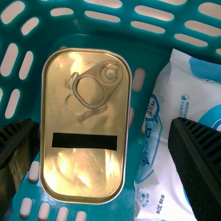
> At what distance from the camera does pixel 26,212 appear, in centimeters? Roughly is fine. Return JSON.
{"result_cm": 18}
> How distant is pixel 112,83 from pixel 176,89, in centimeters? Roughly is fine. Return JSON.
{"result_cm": 4}
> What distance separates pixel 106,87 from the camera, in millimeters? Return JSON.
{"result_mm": 115}
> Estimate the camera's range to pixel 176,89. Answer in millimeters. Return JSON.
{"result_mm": 116}
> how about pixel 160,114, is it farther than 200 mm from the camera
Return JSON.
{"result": false}
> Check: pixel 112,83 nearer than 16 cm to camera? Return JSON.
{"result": true}
